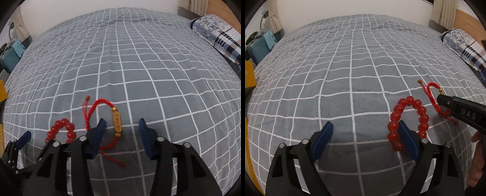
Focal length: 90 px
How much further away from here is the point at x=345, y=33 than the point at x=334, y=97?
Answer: About 27.3 centimetres.
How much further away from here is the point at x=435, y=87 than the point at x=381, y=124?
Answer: About 3.8 centimetres.
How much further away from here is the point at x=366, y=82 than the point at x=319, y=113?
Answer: About 3.6 centimetres.
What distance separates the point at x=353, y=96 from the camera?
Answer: About 13.1 centimetres.
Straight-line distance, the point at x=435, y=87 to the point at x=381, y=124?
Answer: I get 13.9 centimetres.
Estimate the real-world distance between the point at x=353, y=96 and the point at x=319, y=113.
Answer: approx 5.4 centimetres
